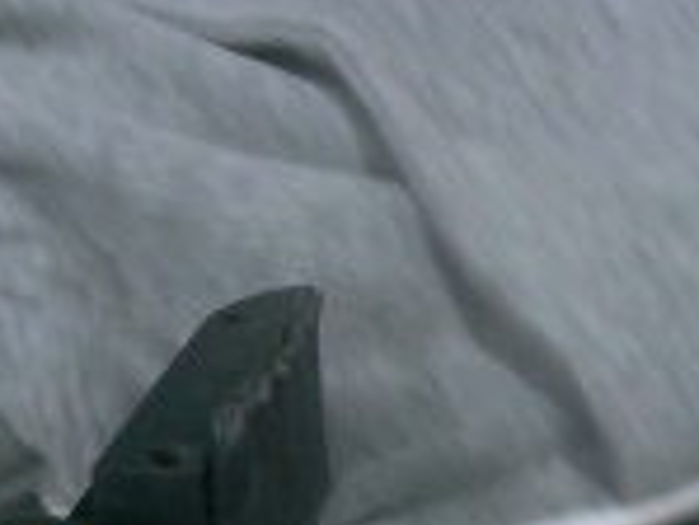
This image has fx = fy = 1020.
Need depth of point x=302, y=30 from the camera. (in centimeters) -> Approx. 13.1 cm.
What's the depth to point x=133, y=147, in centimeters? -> Approx. 11.9 cm.
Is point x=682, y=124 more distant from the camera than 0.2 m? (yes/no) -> No.
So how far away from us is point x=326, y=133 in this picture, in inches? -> Approx. 4.8 in.
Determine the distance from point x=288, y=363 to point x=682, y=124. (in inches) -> Approx. 2.2 in.
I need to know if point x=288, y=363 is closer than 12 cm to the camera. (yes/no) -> Yes.
